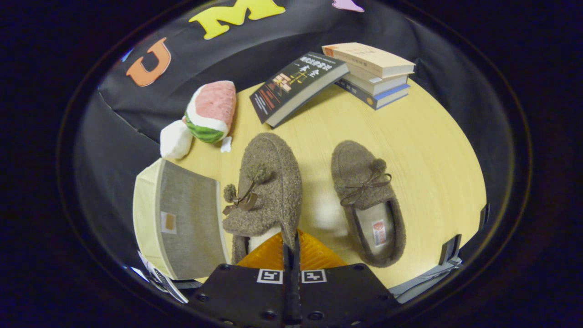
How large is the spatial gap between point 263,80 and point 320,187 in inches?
24.12

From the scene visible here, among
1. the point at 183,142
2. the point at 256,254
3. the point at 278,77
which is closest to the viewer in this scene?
the point at 256,254

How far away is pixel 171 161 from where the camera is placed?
45.2 cm

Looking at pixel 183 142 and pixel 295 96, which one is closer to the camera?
pixel 295 96

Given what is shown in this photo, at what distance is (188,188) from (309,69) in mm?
415

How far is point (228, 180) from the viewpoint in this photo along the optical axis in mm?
327

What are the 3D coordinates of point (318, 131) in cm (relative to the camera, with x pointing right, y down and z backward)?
(5.2, -9.1, -32.4)

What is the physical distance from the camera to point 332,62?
0.849 ft

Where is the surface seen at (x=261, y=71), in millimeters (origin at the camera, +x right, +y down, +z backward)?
(-155, -487, -510)

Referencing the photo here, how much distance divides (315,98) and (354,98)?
4.36 inches

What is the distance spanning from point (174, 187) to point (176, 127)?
338mm

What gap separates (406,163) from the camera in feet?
0.78

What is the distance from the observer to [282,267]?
71mm

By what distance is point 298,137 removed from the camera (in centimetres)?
33.1

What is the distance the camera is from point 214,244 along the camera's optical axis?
0.23m

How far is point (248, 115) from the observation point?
1.382ft

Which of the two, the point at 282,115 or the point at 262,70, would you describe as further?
the point at 262,70

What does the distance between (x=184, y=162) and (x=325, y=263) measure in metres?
0.55

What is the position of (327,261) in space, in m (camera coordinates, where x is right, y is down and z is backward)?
(0.022, 0.074, -0.077)

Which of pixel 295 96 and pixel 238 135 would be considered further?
pixel 238 135

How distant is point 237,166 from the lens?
0.34m

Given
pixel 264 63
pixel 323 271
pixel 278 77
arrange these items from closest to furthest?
1. pixel 323 271
2. pixel 278 77
3. pixel 264 63

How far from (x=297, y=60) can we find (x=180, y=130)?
464 mm
